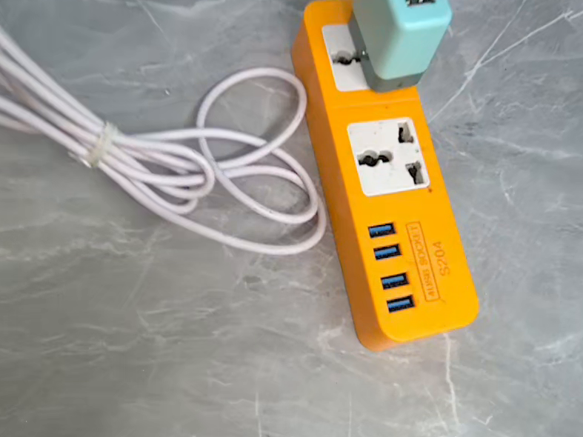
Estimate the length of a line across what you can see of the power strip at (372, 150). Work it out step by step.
Real size ≈ 15.6 cm
Edges: (331, 0), (423, 337)
Size in pixels = √((423 - 331)² + (337 - 0)²) = 349 px
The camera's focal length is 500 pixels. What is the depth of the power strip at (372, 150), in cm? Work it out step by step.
Depth = focal length × real size / size in pixels = 500 × 15.6 / 349 = 22.3 cm
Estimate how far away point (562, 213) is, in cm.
28.1
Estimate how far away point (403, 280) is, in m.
0.216
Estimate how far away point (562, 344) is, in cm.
25.9
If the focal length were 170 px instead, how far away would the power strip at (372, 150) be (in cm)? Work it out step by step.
Depth = focal length × real size / size in pixels = 170 × 15.6 / 349 = 7.6 cm
